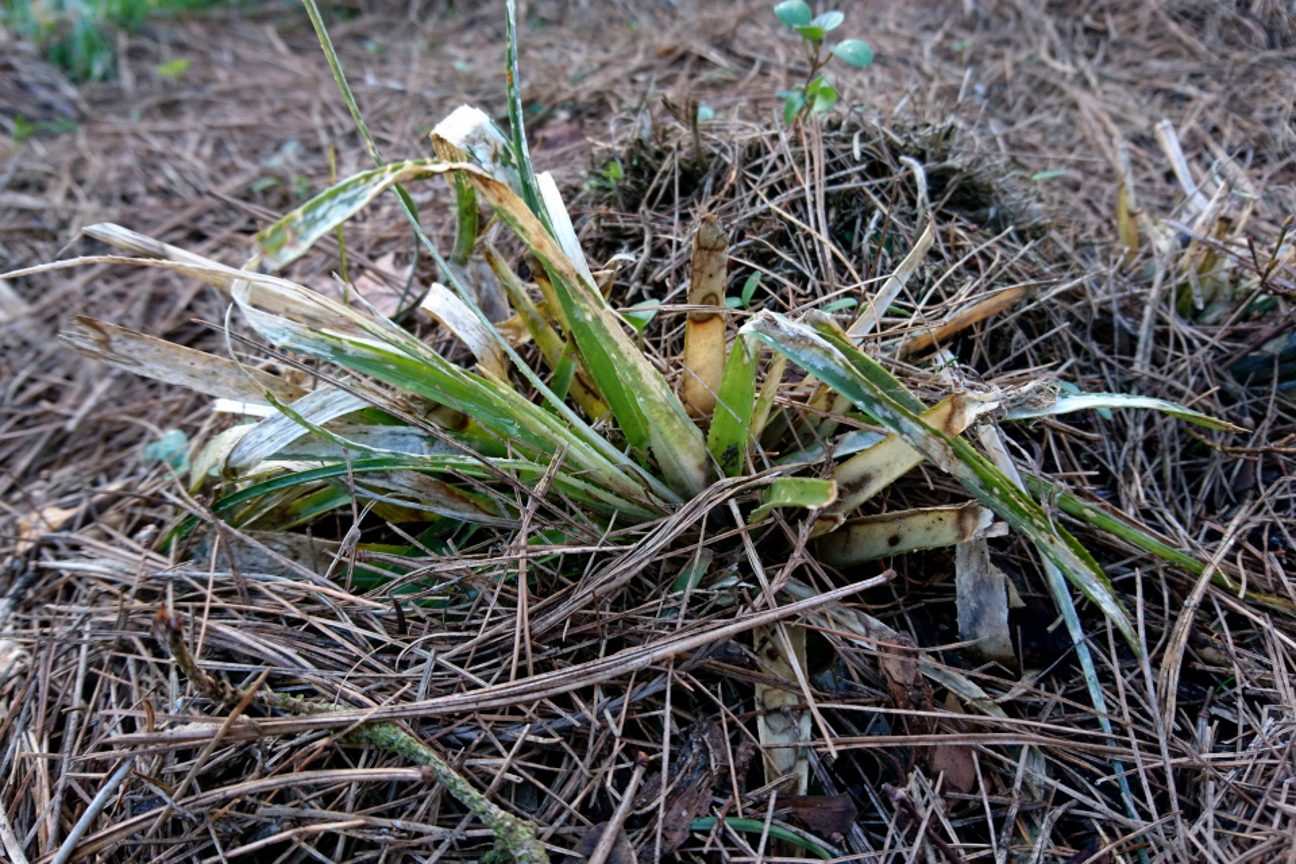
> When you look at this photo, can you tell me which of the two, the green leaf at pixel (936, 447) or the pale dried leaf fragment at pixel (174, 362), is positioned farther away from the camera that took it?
The pale dried leaf fragment.
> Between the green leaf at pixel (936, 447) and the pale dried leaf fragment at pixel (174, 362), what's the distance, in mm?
~332 mm.
